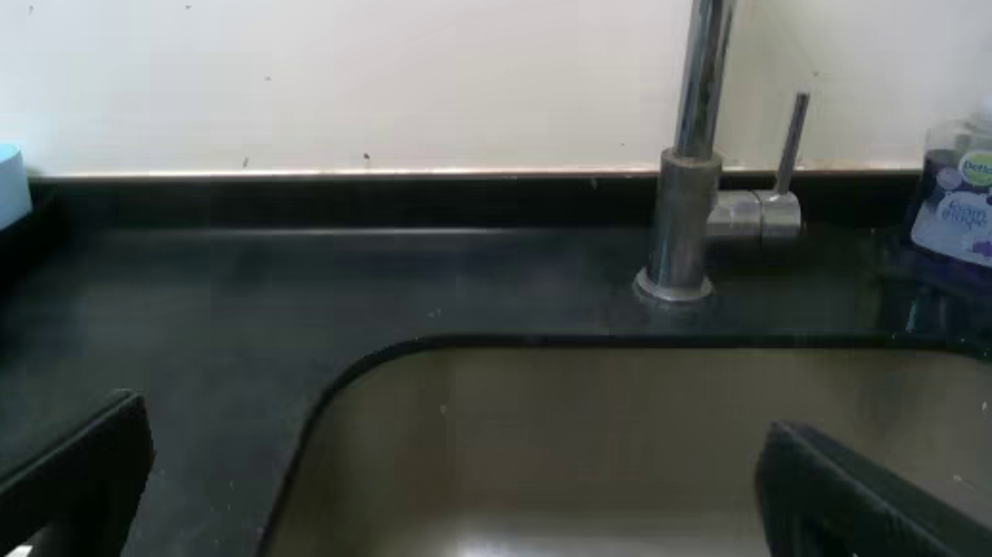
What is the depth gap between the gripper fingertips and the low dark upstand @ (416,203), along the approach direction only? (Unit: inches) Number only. 15
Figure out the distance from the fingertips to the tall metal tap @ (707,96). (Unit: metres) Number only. 0.32
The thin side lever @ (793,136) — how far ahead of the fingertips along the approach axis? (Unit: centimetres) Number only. 30
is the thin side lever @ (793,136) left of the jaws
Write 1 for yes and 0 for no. 0
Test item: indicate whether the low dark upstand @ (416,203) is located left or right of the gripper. left
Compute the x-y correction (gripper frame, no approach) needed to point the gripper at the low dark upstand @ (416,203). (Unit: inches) left: 1 / down: 6
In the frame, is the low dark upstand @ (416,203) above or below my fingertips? above
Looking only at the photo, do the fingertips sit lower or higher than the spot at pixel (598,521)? higher
